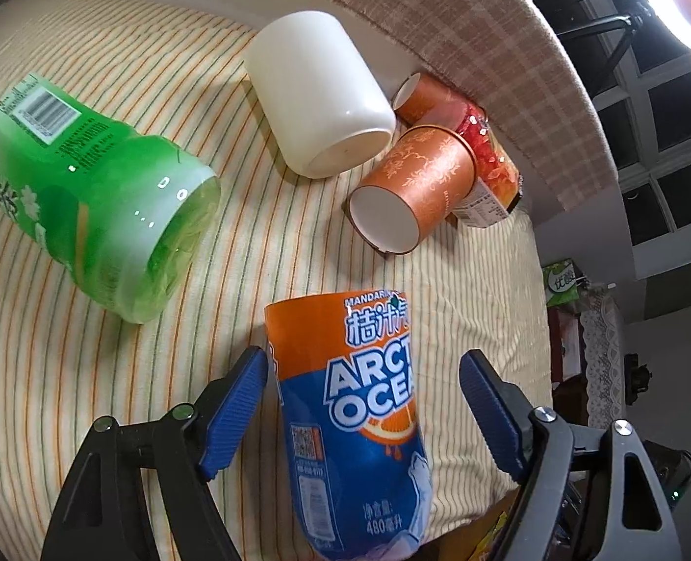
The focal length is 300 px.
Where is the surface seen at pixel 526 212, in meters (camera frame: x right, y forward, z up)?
(0.300, 0.430, 0.113)

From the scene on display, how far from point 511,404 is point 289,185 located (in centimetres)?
16.6

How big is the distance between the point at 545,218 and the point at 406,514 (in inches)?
22.82

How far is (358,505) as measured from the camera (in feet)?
0.295

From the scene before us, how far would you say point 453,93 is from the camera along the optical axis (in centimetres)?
24.9

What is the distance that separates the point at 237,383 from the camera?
0.300 ft

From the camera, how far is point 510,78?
0.757 ft

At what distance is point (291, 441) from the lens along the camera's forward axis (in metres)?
0.108

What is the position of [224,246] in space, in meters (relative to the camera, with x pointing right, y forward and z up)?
(-0.063, 0.147, 0.017)

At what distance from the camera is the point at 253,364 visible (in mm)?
107

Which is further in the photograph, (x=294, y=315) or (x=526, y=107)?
(x=526, y=107)

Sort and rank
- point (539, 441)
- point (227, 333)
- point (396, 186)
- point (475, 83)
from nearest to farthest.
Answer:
point (539, 441) < point (227, 333) < point (396, 186) < point (475, 83)

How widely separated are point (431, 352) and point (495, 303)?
0.121 meters

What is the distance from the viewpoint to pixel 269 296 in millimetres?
156

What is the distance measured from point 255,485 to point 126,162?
0.149 metres

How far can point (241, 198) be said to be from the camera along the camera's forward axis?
0.159 metres

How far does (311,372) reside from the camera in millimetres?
106

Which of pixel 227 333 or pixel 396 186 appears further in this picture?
pixel 396 186

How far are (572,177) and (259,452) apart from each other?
519 mm

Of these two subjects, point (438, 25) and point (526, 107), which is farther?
point (526, 107)

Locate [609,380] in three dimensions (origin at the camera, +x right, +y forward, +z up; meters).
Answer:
(0.968, 0.747, -0.382)

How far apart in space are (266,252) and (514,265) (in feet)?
1.027

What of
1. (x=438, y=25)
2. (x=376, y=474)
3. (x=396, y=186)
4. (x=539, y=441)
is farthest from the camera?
(x=438, y=25)
